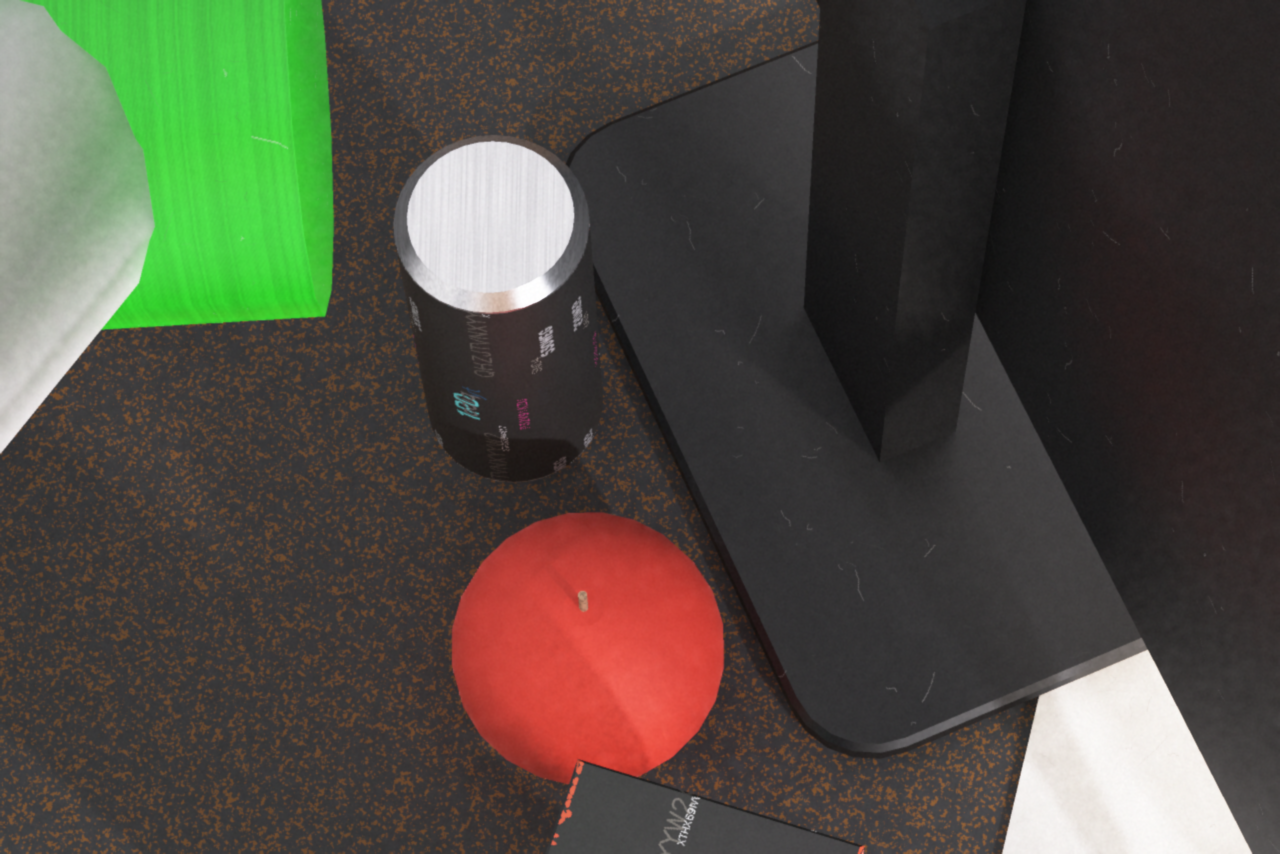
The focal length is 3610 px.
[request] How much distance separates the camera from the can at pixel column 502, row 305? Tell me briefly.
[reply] 96.6 centimetres or so.
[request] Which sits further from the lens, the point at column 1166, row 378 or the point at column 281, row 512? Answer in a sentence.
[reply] I'd go with the point at column 281, row 512.
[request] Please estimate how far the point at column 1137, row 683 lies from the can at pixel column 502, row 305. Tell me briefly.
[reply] About 23.1 centimetres apart.
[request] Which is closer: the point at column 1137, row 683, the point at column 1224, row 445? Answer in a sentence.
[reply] The point at column 1224, row 445 sits closer.
